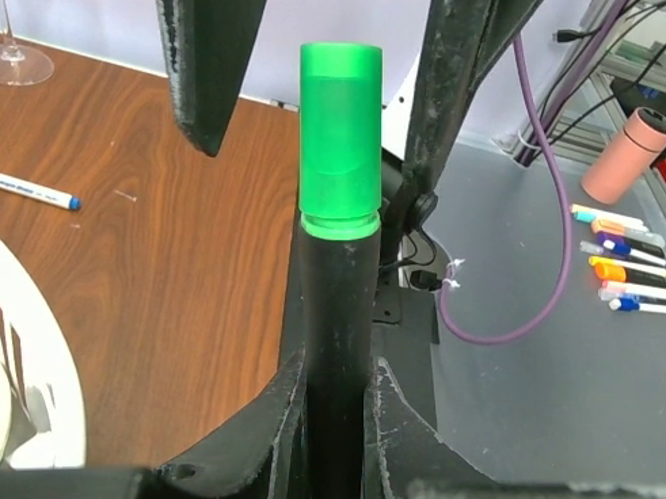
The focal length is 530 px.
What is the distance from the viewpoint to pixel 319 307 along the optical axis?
0.108 m

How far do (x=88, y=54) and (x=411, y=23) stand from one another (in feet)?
1.471

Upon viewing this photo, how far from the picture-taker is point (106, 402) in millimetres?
418

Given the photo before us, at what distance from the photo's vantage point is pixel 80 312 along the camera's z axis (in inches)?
18.28

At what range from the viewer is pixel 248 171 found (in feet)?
2.099

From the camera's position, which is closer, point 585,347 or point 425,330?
point 425,330

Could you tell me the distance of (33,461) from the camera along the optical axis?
1.093 ft

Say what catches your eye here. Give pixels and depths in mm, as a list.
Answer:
- black marker (335, 289): 105 mm
- white basket (23, 355): 308 mm
- thin white pen (7, 186): 526 mm
- table (185, 289): 506 mm

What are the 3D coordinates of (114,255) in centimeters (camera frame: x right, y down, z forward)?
(-20.5, 0.6, 51.2)

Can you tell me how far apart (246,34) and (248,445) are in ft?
0.284

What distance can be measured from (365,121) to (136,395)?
1.297 feet

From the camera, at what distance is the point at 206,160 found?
0.633 m

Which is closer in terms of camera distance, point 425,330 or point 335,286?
point 335,286

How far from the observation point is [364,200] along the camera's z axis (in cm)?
10.0

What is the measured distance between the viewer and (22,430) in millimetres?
345

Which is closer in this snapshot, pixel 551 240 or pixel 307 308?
pixel 307 308

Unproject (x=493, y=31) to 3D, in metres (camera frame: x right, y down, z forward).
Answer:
(0.035, -0.047, 0.115)

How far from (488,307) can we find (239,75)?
0.515m
